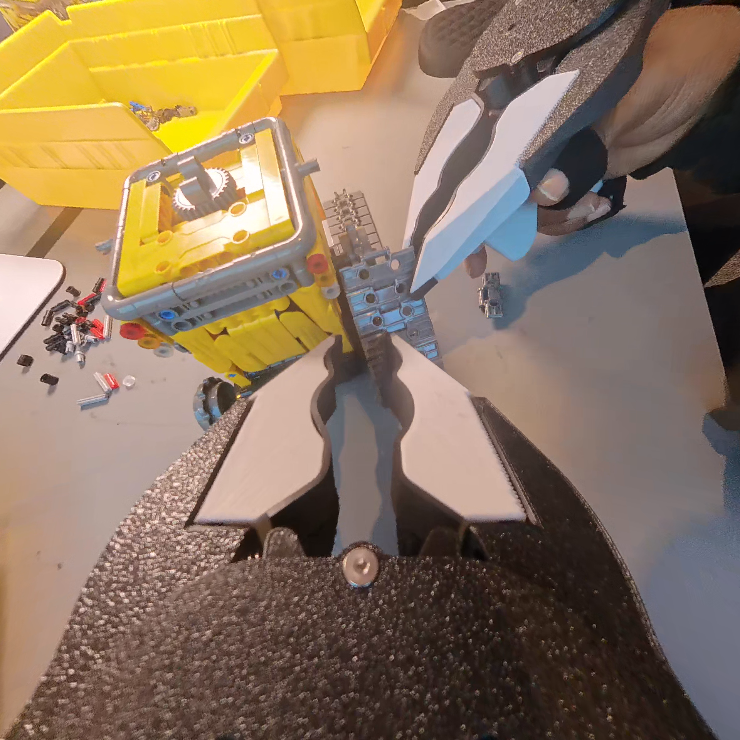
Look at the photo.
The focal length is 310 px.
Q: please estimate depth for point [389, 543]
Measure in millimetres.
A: 165
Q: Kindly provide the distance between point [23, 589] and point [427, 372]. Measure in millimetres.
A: 275
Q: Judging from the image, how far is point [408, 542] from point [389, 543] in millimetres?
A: 10
